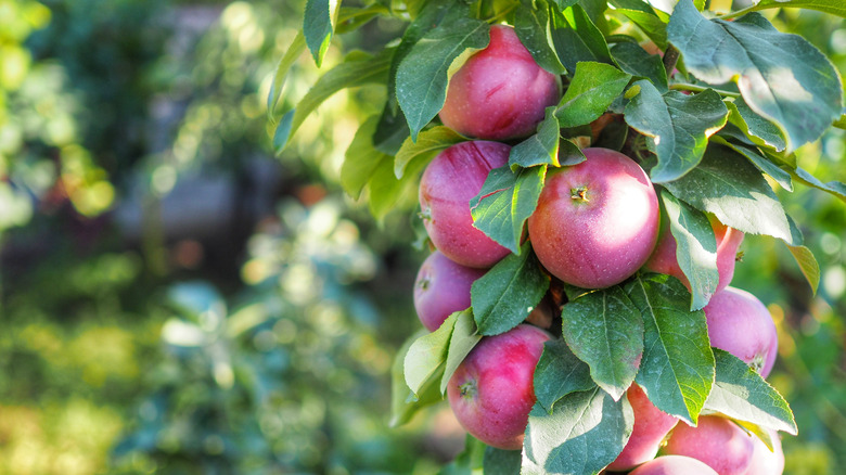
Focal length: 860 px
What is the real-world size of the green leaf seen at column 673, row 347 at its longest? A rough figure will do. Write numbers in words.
eight centimetres
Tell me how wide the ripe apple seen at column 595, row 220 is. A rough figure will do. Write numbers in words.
eight centimetres
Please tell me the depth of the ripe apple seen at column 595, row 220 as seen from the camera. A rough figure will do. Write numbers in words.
forty-seven centimetres
